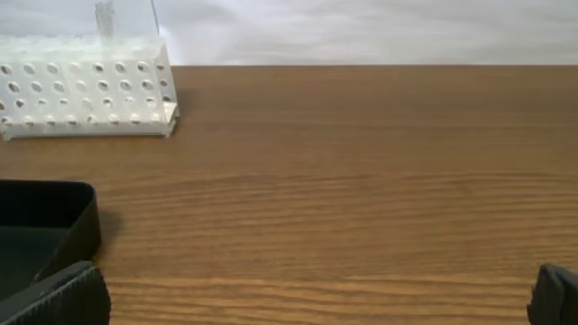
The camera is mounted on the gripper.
Give the along-axis distance from the fingertip plane to the white perforated plastic rack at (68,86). [millimetres] Tell me briefly. Around 318 mm to go.
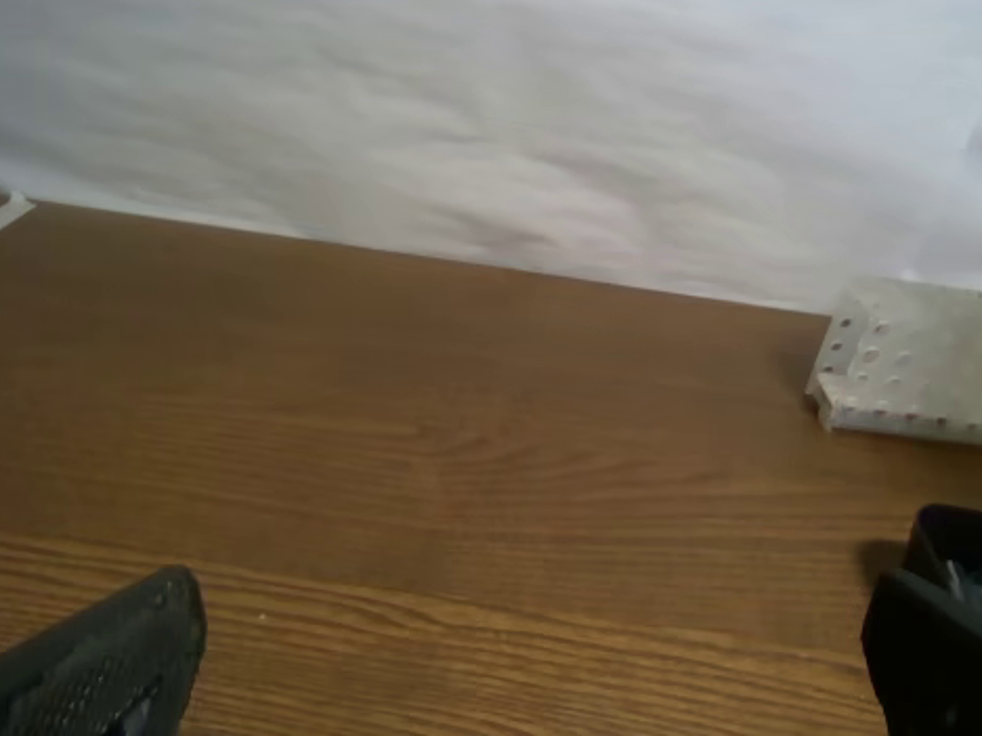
Give the along-axis distance from the fingertip plane to the white perforated plastic rack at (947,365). [millimetres] Tell me briefly. Around 328 mm to go.
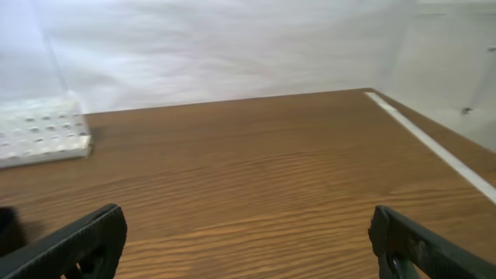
Give the along-axis distance from the fingertip plane to the white perforated plastic rack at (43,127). [millimetres] Tell me briefly. Around 244 mm to go.
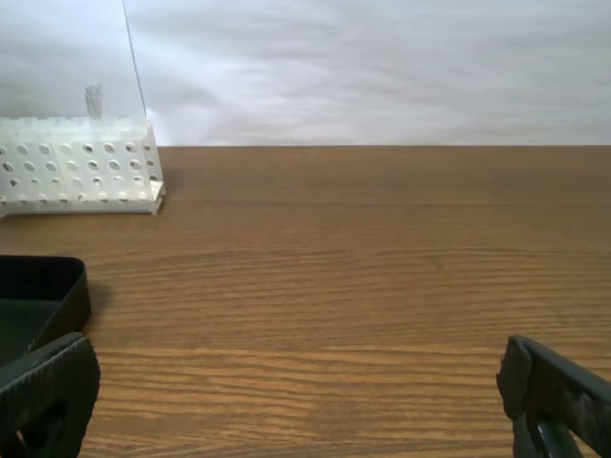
Give the along-axis distance from the fingertip plane to the black tray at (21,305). [millimetres] Tell me briefly. Around 169 mm to go.
